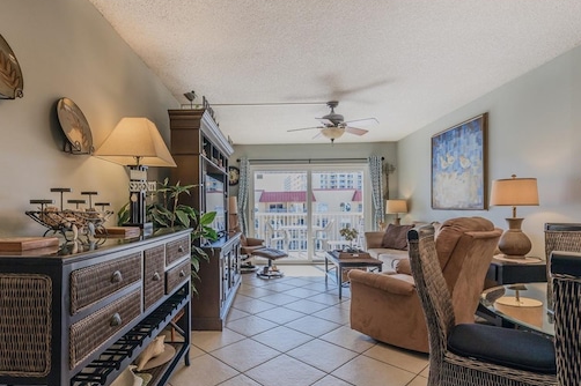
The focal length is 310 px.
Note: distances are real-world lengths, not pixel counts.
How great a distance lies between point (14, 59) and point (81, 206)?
2.73 feet

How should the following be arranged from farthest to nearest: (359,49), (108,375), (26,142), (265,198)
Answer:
(265,198), (359,49), (26,142), (108,375)

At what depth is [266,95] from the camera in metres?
3.75

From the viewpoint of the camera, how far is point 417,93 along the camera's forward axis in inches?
155

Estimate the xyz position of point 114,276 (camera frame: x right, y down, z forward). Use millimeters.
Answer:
(-690, 328, 1112)

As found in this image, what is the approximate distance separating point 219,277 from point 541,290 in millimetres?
2381

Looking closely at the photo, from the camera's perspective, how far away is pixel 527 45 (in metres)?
2.89

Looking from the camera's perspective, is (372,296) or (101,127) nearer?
(101,127)

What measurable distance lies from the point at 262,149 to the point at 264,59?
12.3 ft

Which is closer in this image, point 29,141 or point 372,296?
point 29,141

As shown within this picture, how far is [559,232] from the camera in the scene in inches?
78.8

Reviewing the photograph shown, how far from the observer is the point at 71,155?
1.70 metres

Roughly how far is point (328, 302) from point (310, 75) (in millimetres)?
2649

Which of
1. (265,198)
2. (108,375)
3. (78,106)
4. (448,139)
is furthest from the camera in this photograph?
(265,198)

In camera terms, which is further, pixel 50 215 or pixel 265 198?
pixel 265 198

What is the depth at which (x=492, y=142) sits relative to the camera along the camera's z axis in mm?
3968

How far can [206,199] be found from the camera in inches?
134

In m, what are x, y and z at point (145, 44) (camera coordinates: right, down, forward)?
(-1.22, -1.22, 2.51)

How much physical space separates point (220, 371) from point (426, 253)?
1620mm

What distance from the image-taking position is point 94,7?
198 centimetres

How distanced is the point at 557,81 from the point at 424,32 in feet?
5.00

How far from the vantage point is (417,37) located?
2.61 metres

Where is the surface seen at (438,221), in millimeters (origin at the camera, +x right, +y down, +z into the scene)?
(2280, 470, 5104)
